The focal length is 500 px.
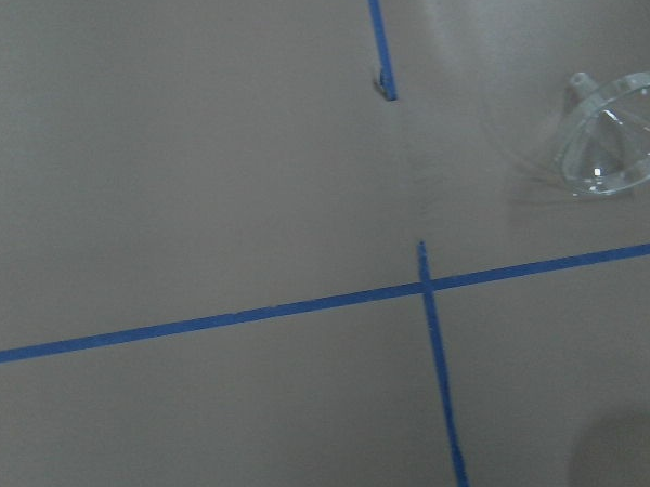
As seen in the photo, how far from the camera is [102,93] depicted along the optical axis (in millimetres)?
461

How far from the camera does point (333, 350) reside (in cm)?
42.5

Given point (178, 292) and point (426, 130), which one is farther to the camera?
point (426, 130)

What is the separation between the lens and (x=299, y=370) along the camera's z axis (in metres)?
0.421

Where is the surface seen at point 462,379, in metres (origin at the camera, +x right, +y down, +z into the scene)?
(0.115, 0.114, 0.422)

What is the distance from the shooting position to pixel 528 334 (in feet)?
1.415

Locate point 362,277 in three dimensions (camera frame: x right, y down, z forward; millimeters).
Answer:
(32, 30, 436)

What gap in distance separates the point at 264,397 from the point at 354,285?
0.395 feet

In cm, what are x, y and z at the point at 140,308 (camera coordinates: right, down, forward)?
(-15.7, 5.6, 42.7)

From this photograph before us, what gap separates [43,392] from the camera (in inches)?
16.25

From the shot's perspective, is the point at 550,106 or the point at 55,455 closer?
the point at 55,455

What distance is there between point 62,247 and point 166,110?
0.497 ft

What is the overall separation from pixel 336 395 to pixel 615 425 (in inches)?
9.25

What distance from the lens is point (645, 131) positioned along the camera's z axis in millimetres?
469

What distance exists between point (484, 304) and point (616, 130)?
209mm

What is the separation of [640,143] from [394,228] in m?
0.245

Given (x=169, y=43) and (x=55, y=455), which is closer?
(x=55, y=455)

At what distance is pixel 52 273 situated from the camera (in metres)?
0.431

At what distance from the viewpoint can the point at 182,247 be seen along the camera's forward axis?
1.435ft

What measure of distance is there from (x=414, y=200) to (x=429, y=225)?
26mm

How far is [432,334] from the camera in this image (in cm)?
42.9
